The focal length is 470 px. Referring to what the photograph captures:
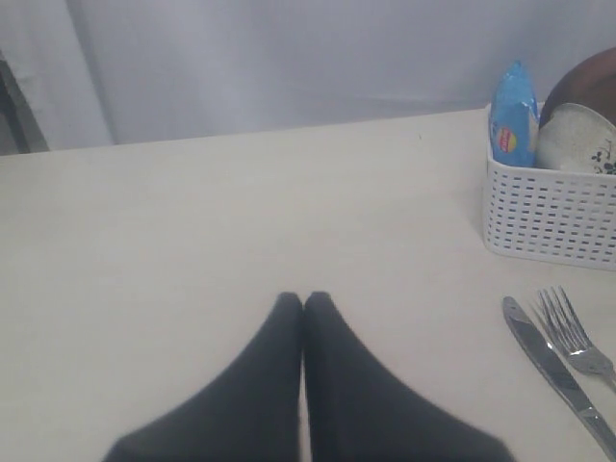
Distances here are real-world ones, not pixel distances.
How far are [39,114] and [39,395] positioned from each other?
0.53 m

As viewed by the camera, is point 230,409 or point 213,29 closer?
point 230,409

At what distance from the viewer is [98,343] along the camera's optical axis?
0.37m

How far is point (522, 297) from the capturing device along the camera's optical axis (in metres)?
0.38

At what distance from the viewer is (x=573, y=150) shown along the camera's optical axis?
0.39m

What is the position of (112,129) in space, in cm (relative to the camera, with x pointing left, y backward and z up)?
(31.9, -78.3, 13.2)

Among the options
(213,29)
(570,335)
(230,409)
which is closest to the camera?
(230,409)

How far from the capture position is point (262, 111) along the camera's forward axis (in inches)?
30.95

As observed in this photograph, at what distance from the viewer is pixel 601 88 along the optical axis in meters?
0.38

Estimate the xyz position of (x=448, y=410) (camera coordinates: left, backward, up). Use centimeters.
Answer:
(-8.9, -29.9, -12.5)

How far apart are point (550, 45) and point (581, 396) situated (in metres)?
0.61

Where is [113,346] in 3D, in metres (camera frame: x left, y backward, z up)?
(0.149, -0.369, -0.105)

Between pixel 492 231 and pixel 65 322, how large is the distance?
369mm

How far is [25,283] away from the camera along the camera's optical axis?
1.439 ft

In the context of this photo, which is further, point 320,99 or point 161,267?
point 320,99

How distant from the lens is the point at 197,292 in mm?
409

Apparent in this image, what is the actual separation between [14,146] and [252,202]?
0.49 meters

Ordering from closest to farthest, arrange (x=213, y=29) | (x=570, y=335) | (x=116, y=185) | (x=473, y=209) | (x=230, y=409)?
(x=230, y=409) → (x=570, y=335) → (x=473, y=209) → (x=116, y=185) → (x=213, y=29)

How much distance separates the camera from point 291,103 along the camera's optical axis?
0.79 metres

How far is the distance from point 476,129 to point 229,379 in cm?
63.0

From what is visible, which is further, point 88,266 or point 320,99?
point 320,99

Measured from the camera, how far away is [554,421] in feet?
0.95

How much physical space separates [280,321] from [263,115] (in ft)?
2.36
